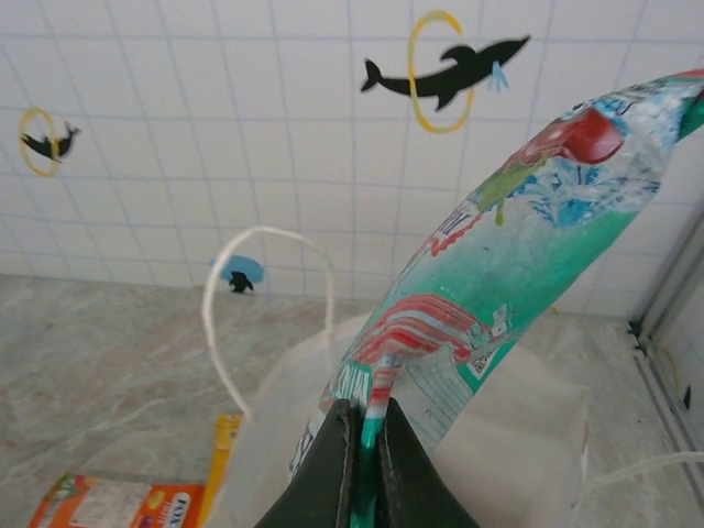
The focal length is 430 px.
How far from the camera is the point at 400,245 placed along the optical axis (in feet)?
2.054

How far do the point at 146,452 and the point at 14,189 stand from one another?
0.454 m

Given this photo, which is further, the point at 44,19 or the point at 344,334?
the point at 44,19

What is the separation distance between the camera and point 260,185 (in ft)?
1.933

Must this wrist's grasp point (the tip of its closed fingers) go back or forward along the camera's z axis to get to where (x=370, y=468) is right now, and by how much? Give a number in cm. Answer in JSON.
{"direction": "back", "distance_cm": 2.2}

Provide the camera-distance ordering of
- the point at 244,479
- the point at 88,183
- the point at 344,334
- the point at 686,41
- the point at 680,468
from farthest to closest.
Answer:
the point at 88,183
the point at 680,468
the point at 686,41
the point at 344,334
the point at 244,479

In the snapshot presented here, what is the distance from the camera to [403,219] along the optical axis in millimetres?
596

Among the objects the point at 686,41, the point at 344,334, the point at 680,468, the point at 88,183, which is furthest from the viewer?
the point at 88,183

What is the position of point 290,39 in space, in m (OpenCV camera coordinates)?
(-0.071, -0.246, 0.466)

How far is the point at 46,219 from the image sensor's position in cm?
67.2

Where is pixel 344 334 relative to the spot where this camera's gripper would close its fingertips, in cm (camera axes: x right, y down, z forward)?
(-1.0, 1.2, 19.0)

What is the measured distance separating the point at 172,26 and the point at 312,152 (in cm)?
20.6

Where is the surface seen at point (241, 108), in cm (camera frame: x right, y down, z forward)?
(-14.0, -19.0, 52.2)

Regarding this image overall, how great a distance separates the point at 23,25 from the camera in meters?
0.488

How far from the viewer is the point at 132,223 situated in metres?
0.659

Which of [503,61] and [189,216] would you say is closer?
[503,61]

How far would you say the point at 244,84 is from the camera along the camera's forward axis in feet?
1.649

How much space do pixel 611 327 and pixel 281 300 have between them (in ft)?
1.617

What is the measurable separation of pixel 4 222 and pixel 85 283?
0.151m

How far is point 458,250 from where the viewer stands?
0.102m

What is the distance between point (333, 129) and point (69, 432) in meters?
0.485

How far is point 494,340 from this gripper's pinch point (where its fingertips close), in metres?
0.038

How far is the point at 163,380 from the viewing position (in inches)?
22.31

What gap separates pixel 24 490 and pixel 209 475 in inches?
7.79

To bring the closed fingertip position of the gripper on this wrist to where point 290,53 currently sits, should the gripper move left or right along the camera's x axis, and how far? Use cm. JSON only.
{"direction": "left", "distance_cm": 7.4}

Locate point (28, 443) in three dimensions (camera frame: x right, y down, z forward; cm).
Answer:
(-38.6, 21.1, 50.1)

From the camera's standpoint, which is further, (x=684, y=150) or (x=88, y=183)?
(x=88, y=183)
